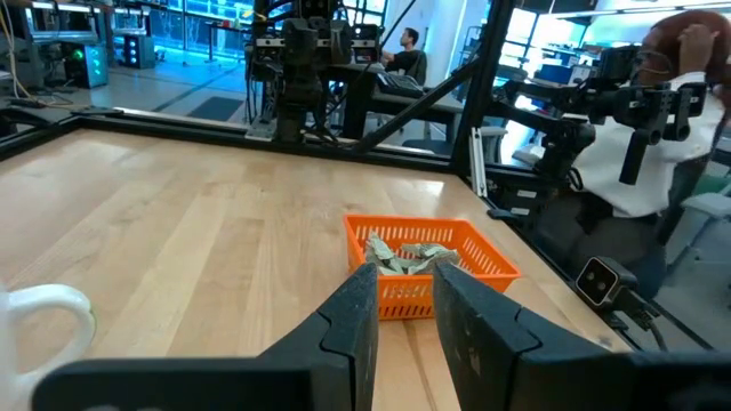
**how far in front of the tool tip is the orange bin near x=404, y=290, along the approach
Measure in centimeters. Reply in plain English.**
Around 17.7cm to go.

**right shift needed to reach the orange bin?**
Yes.

**Up or down, in the image from the gripper's camera, to point the fingers at the orange bin? Reply in plain English.**
Down from the camera's view.

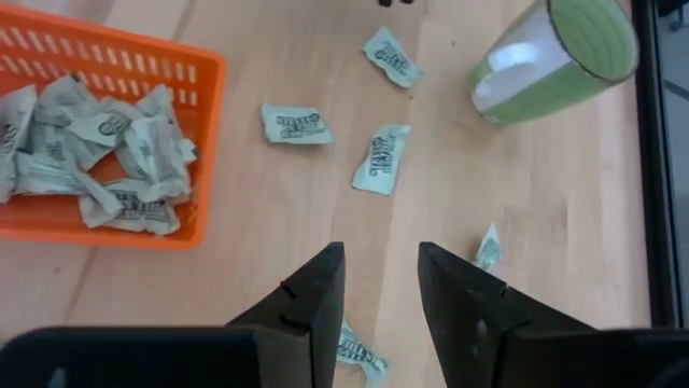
**how far in front of the tool tip is the pale green cup, along the approach
Measure in centimeters. Reply in plain English.**
Around 15.8cm to go.

**right shift needed to reach the orange tray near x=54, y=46?**
No.

**Up or down, in the image from the gripper's camera, to point the fingers at the orange tray? Reply in plain English.**
Up from the camera's view.

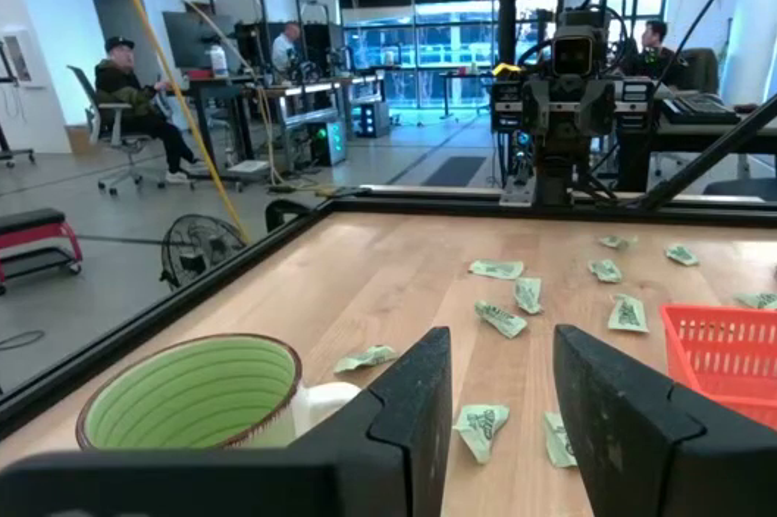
**how far in front of the tool tip is the green cup, along the approach
Measure in centimeters. Reply in plain English.**
Around 10.6cm to go.

**right shift needed to reach the green cup?**
No.

**Up or down, in the image from the gripper's camera, to point the fingers at the green cup? Reply in plain English.**
Down from the camera's view.

